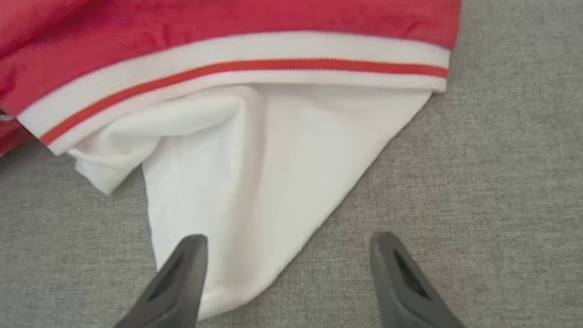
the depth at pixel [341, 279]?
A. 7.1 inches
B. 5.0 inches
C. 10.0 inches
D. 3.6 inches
B.
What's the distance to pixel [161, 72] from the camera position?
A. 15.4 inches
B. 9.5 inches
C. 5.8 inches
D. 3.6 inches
C.
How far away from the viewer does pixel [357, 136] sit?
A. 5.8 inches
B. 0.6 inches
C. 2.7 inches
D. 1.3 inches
A.
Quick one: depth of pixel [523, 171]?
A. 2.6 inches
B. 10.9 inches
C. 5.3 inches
C.
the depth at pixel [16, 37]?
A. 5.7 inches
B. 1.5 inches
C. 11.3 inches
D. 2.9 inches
A.
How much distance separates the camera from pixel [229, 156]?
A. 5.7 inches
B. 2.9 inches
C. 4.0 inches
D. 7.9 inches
A.
